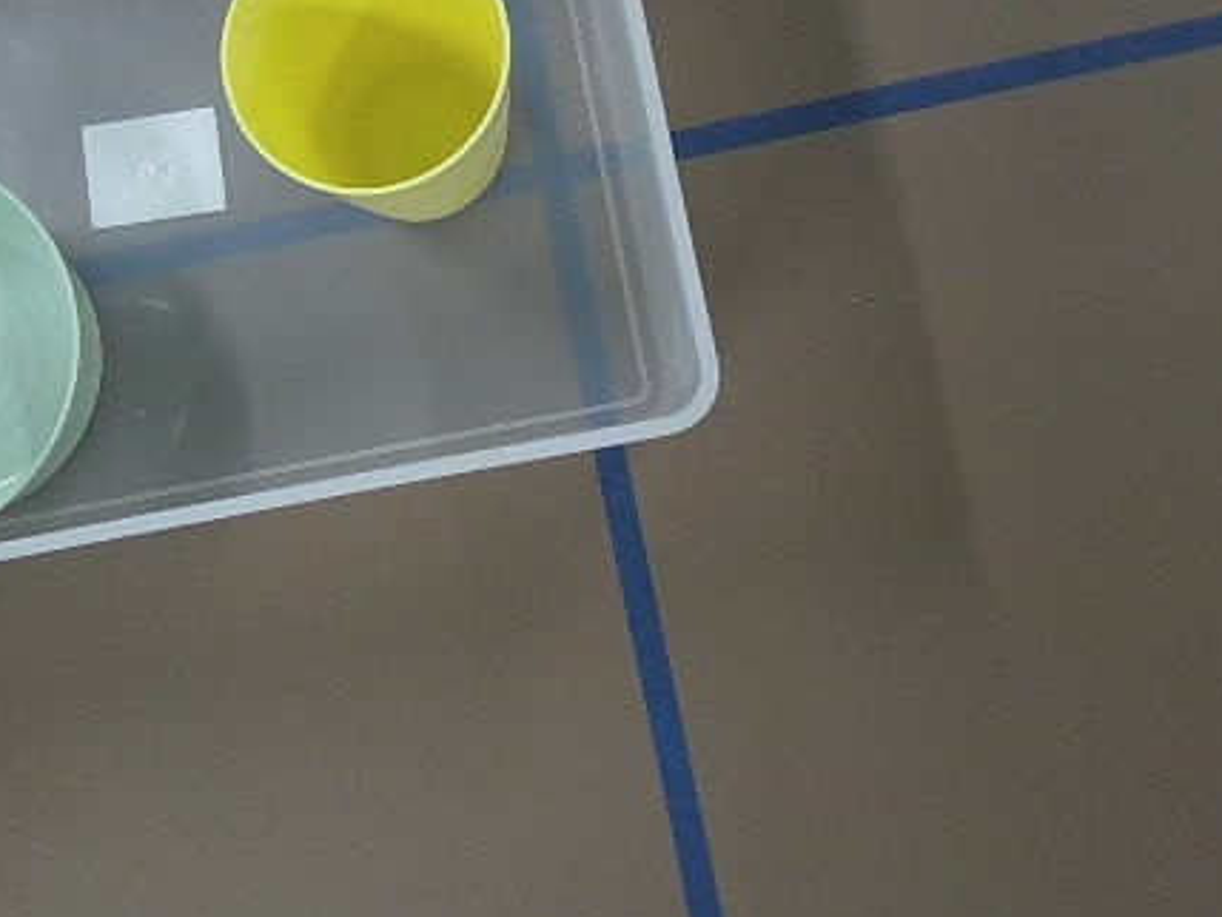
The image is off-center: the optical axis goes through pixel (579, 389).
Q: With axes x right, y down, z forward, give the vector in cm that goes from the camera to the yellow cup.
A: (-6.5, -10.8, 40.3)
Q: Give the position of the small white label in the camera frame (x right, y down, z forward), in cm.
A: (-13.9, -7.3, 43.3)
